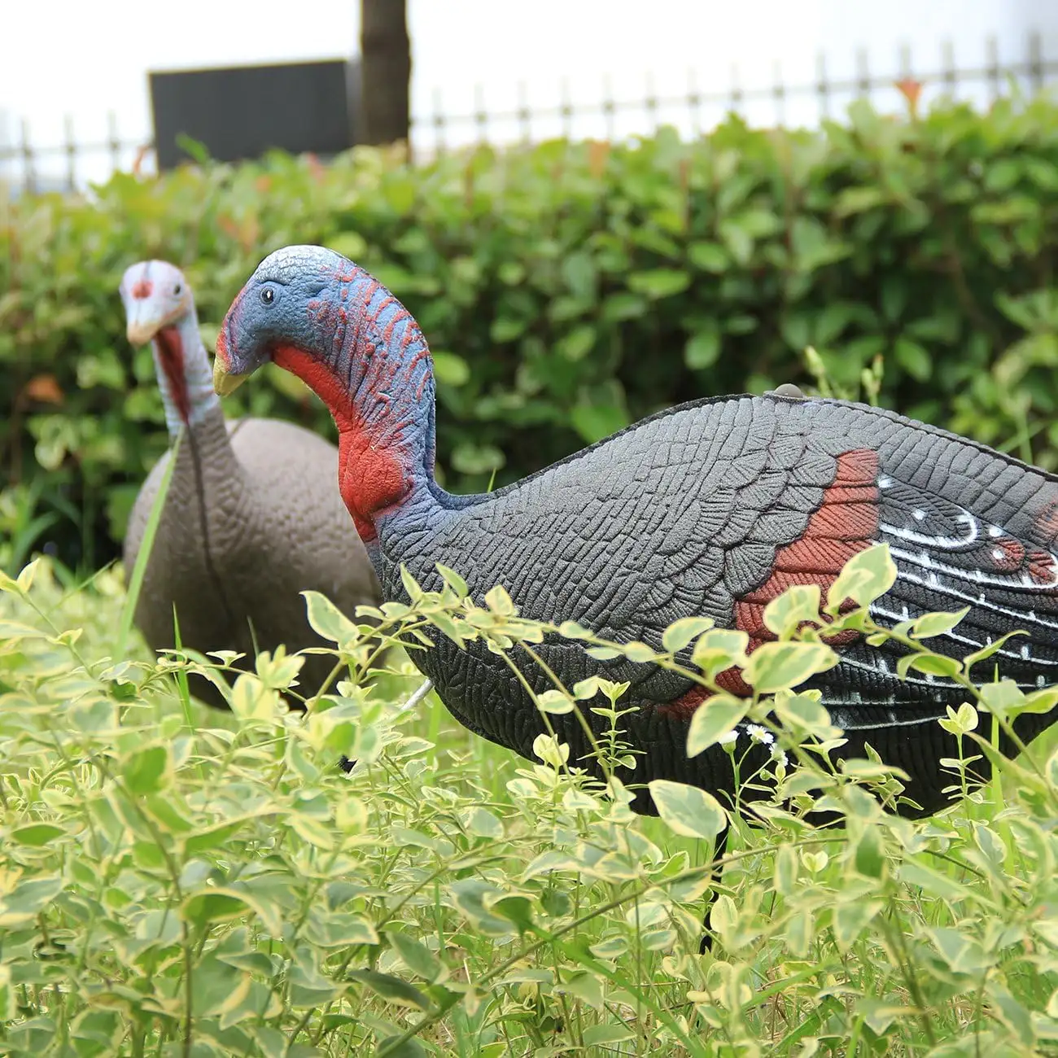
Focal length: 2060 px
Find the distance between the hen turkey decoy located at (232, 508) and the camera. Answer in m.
2.02 m

